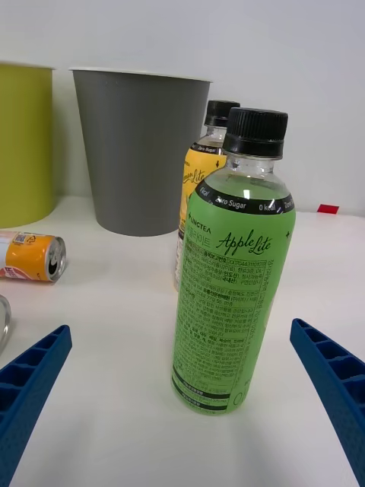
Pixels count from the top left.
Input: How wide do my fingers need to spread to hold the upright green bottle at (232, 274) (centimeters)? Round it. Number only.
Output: 6
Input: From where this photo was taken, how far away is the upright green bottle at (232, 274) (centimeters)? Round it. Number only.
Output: 16
